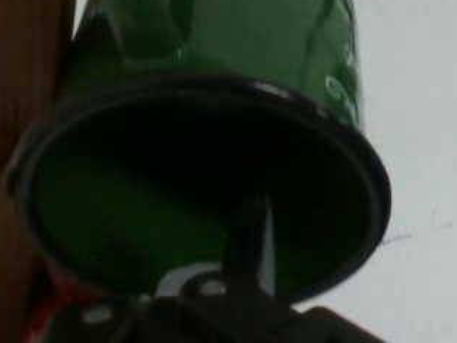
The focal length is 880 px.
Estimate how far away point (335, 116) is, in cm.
19.0
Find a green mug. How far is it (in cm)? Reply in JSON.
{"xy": [210, 91], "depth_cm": 18.2}
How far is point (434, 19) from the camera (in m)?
0.606
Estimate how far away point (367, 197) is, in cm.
21.2
